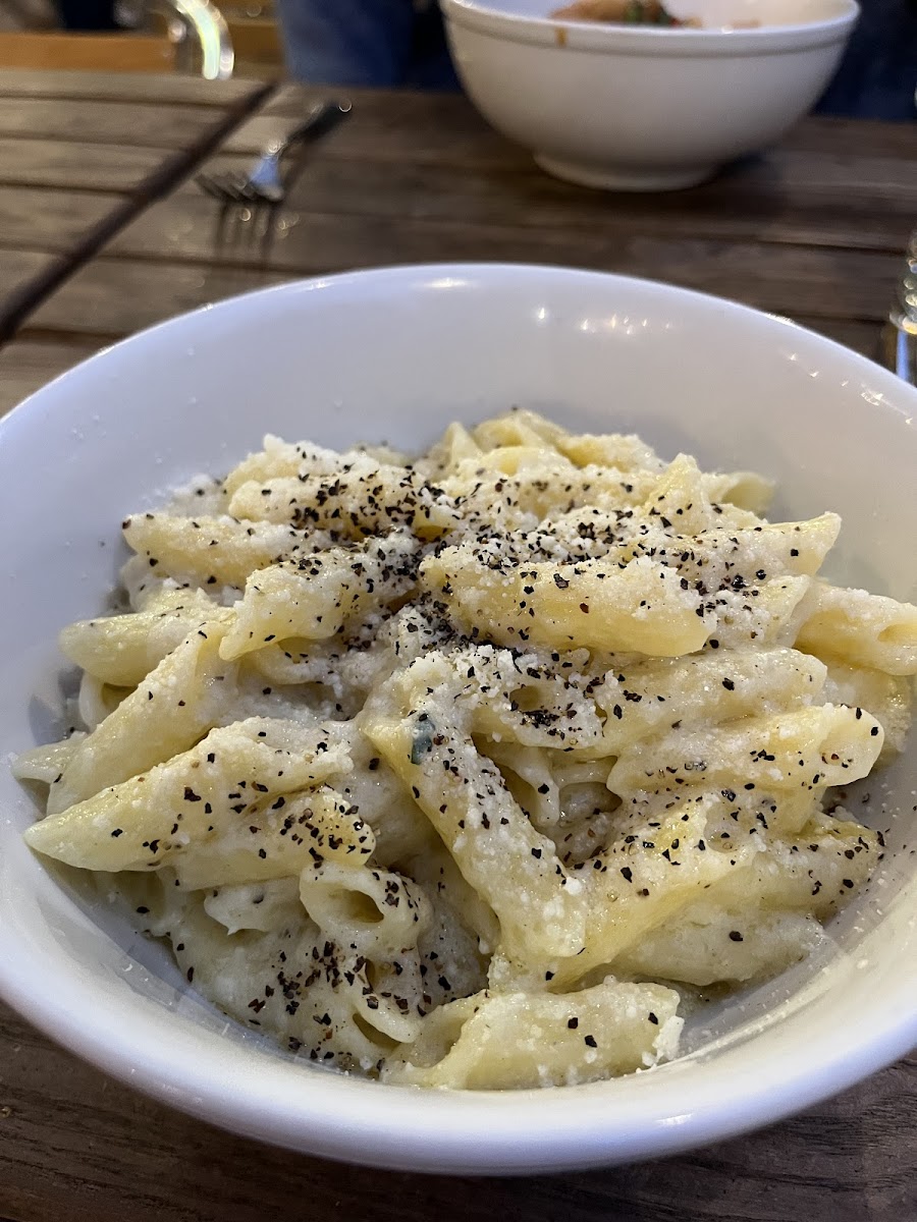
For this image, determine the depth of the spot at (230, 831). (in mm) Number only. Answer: 448
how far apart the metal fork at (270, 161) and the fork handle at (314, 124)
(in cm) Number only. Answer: 6.1
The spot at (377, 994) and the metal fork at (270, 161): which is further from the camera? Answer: metal fork at (270, 161)
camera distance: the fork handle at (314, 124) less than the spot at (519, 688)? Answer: nope
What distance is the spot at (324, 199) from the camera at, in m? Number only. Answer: 0.745
